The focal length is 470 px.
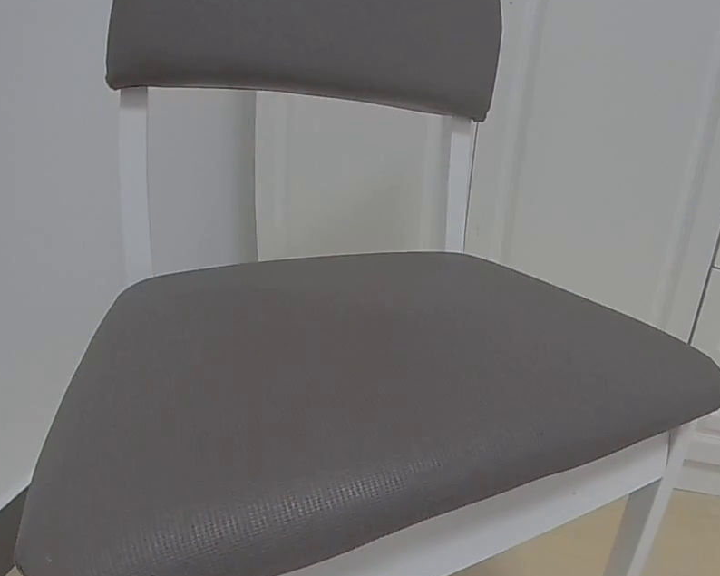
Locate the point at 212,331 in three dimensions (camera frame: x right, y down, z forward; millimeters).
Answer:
(-89, 23, 299)

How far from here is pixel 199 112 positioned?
40.95 inches

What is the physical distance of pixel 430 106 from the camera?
1.748ft

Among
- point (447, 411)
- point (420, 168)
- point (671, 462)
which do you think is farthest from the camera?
point (420, 168)

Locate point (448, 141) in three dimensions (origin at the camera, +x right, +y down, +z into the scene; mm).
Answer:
(94, -173, 564)

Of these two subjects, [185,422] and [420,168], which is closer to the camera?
[185,422]

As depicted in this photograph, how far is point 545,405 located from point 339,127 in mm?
714

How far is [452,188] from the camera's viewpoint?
1.847 ft

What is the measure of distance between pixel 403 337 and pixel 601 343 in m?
0.126

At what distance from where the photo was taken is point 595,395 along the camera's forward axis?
0.204 m

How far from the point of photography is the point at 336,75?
47.5cm

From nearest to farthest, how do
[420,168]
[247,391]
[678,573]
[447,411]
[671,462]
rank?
[447,411]
[247,391]
[671,462]
[678,573]
[420,168]

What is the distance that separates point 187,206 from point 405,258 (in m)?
0.718

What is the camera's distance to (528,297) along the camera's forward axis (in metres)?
0.367

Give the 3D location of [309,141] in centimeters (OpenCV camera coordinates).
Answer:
(-9.2, -24.8, 85.2)

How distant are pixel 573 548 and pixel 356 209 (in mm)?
668

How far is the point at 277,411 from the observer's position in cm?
20.2

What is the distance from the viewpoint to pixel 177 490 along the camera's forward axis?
153 mm

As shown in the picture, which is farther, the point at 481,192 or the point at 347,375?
the point at 481,192

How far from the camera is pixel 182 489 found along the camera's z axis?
0.153 m

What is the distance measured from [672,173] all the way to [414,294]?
51.0 cm

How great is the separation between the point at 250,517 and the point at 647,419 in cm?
19.2
